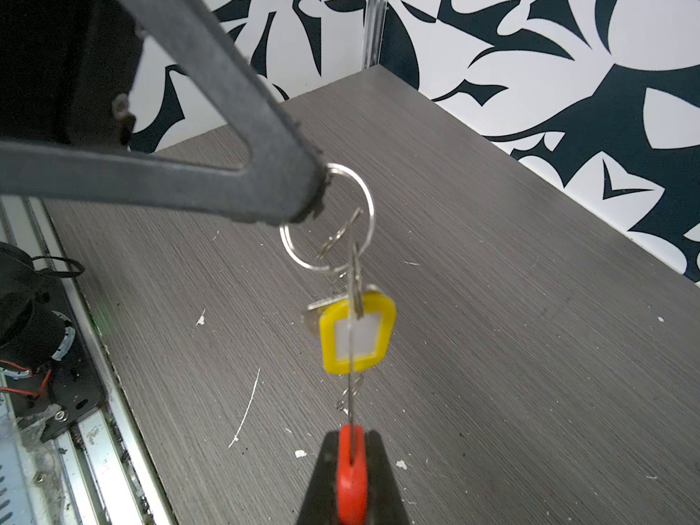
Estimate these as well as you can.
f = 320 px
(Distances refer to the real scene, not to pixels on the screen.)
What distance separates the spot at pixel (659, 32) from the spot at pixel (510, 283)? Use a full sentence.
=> The vector from the spot at pixel (659, 32) to the spot at pixel (510, 283) has a length of 36.8 cm.
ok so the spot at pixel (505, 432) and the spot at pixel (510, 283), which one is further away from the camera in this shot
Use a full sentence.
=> Ranking the spot at pixel (505, 432) and the spot at pixel (510, 283) by depth, the farther comes out as the spot at pixel (510, 283).
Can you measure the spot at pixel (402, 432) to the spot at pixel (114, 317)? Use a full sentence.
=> The distance of the spot at pixel (402, 432) from the spot at pixel (114, 317) is about 36.3 cm.
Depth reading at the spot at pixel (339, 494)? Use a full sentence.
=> The spot at pixel (339, 494) lies at roughly 6.7 cm from the camera.
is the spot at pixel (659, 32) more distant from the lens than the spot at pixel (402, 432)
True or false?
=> True
